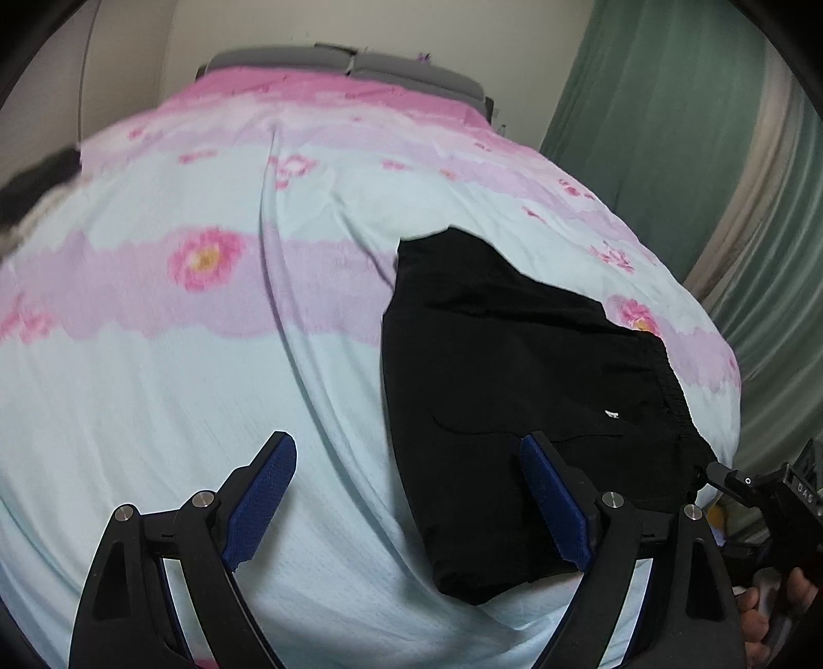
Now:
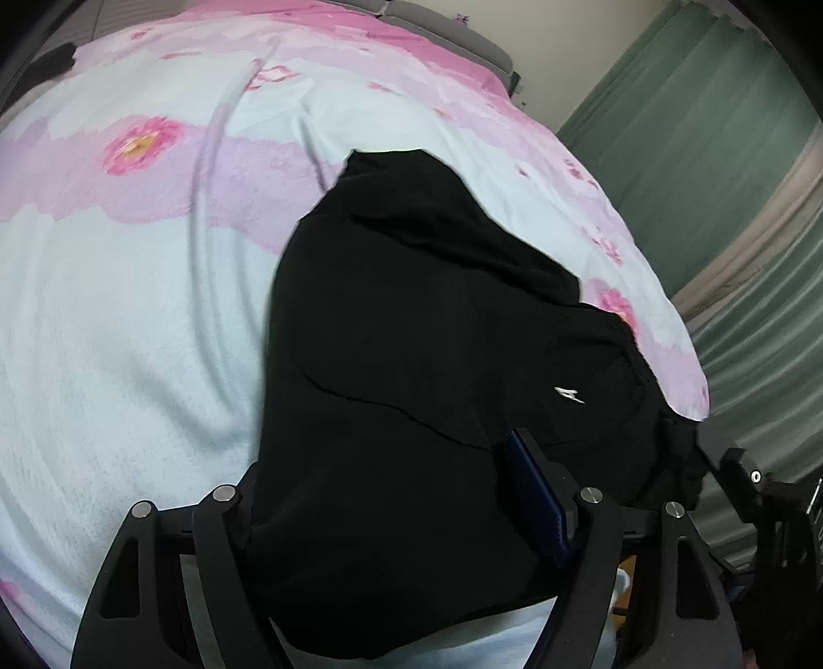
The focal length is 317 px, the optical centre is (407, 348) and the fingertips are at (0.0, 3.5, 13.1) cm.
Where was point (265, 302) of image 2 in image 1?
[381, 389]
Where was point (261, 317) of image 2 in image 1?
[381, 402]
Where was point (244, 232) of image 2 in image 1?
[345, 332]
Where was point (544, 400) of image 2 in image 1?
[603, 416]
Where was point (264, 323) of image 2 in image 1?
[384, 407]
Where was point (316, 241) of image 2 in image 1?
[404, 333]
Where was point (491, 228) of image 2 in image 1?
[528, 284]
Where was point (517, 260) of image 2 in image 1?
[556, 304]
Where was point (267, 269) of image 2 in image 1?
[374, 361]
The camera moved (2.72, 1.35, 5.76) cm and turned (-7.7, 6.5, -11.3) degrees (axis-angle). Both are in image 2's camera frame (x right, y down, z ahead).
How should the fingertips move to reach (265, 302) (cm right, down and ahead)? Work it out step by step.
Match in image 1: (381, 389)
Lens distortion: too large to triangulate
Depth ≈ 13.2 cm
Right of the camera ≈ -6.4 cm
Down from the camera ≈ -2.1 cm
Offset = (right, down, depth) − fingertips = (-6.4, -2.1, 13.2) − (0.0, 3.5, 13.1) = (-6.4, -5.6, 0.1) cm
Between the fingers? no
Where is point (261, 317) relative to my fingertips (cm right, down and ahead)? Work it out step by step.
Match in image 1: (381, 402)
Lens distortion: too large to triangulate
Depth ≈ 12.7 cm
Right of the camera ≈ -6.4 cm
Down from the camera ≈ -1.4 cm
Offset = (right, down, depth) − fingertips = (-6.4, -1.4, 12.7) − (0.0, 3.5, 13.1) = (-6.4, -4.9, -0.4) cm
Between the fingers? no
